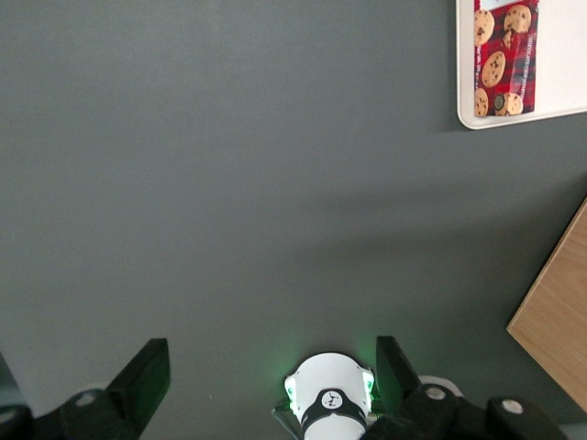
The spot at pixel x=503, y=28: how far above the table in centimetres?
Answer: 3.7 cm
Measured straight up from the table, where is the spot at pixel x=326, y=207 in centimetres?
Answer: 0.0 cm
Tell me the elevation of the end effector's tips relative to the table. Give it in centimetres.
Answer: 46.6 cm
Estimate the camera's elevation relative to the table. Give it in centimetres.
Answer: 60.1 cm
